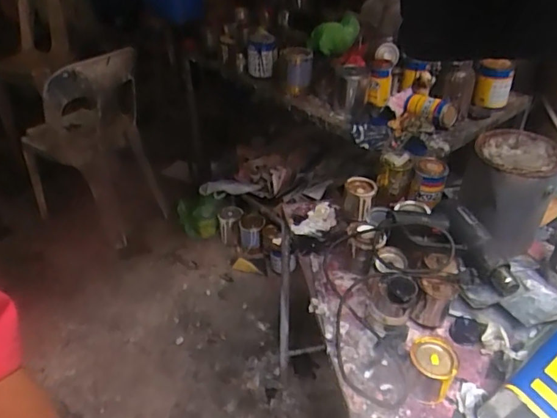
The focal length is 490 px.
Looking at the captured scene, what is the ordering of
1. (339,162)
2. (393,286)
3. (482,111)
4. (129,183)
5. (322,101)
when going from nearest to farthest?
(393,286) < (482,111) < (322,101) < (339,162) < (129,183)

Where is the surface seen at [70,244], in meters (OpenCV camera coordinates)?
(-1.018, 0.175, 2.424)

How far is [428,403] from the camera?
0.732 metres

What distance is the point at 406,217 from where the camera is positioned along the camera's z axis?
927 mm

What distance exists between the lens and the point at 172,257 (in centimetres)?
214.2

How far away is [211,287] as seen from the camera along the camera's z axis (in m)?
1.997

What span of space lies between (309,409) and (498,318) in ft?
2.681

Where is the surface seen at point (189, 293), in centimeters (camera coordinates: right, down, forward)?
(-34.9, 33.0, 192.6)

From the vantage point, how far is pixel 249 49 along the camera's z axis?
1.804 metres

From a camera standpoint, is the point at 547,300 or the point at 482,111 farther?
the point at 482,111

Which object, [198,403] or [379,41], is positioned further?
[379,41]

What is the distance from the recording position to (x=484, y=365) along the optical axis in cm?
78.5

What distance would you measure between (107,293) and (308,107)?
1.141 metres

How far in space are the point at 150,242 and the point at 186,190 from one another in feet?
1.067

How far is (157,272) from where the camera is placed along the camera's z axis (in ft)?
6.838

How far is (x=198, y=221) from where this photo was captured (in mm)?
2201

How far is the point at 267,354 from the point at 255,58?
41.64 inches

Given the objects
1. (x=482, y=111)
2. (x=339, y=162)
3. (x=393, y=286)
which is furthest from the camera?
(x=339, y=162)

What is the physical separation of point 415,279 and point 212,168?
1.585 m

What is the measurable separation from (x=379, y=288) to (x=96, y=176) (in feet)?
5.265

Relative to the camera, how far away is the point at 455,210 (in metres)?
0.944

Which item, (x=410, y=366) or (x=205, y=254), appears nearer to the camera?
(x=410, y=366)

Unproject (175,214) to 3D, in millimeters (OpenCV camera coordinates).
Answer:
(-500, 25, 2387)
